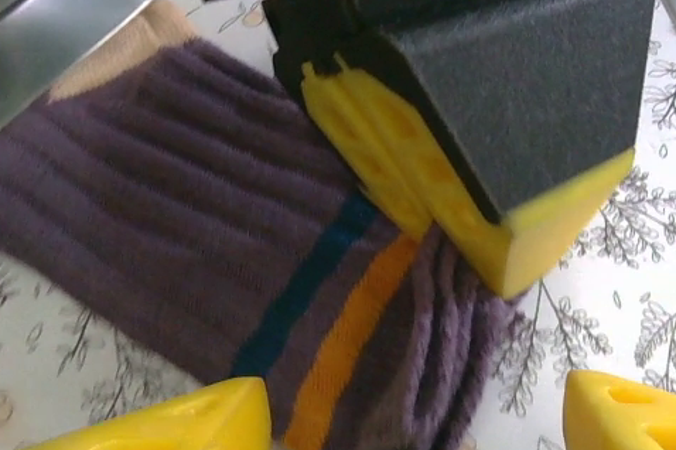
the purple sock @ (159, 215) lateral offset from jaws	2.8 inches to the left
the purple sock @ (159, 215) forward offset from the gripper tips along the gripper's axis	2.8 inches
